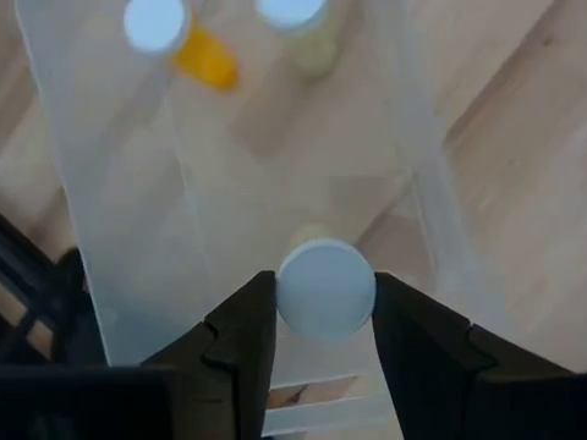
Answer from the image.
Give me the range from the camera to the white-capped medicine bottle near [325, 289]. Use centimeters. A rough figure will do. Around 10 centimeters.
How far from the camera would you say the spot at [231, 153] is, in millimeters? Around 219 millimeters.
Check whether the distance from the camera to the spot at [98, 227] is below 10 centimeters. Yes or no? No.
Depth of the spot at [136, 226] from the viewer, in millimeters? Around 232 millimeters.
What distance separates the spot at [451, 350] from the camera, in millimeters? Around 64 millimeters.
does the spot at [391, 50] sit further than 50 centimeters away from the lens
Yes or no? No.
